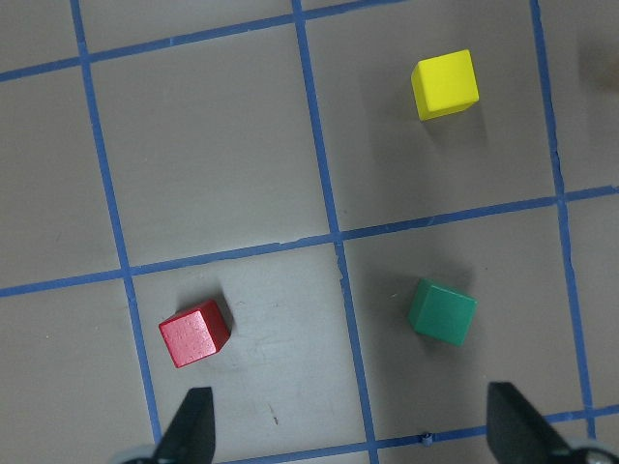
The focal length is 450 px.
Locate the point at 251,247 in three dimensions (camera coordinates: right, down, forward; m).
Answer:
(-0.066, 0.016, 0.496)

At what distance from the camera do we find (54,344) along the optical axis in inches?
20.24

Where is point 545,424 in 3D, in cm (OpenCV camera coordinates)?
(6.1, 5.0, 11.7)

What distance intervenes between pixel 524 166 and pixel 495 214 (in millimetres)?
58

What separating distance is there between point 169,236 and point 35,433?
286 mm

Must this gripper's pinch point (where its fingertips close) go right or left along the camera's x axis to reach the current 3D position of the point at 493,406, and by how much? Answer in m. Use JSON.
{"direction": "right", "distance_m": 0.044}

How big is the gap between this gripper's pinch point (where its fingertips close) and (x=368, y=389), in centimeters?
36.2

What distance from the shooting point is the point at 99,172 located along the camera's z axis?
498mm

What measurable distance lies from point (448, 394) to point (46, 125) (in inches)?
21.13

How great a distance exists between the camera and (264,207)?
1.615ft

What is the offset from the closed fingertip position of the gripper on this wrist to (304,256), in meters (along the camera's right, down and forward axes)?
(-0.021, -0.032, 0.333)

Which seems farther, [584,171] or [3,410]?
[3,410]

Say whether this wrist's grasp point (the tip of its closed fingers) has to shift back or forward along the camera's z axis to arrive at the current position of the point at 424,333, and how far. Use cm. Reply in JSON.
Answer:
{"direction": "forward", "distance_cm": 28.0}

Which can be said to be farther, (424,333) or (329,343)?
(329,343)

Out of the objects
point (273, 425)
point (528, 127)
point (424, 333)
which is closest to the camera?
point (424, 333)

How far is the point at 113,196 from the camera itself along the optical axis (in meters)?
0.500

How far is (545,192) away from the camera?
47.6cm

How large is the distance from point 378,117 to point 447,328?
229 millimetres

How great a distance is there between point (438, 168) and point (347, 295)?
16.8 cm

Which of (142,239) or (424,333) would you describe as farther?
(142,239)

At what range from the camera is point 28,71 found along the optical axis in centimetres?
49.5

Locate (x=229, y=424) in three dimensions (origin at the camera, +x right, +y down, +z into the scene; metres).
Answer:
(-0.094, 0.218, 0.511)

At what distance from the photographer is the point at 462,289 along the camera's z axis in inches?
19.19

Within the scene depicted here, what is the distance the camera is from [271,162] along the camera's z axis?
1.603ft

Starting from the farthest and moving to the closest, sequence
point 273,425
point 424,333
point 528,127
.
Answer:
1. point 273,425
2. point 528,127
3. point 424,333

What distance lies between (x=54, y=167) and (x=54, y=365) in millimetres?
227

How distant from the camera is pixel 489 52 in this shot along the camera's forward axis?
47.0 cm
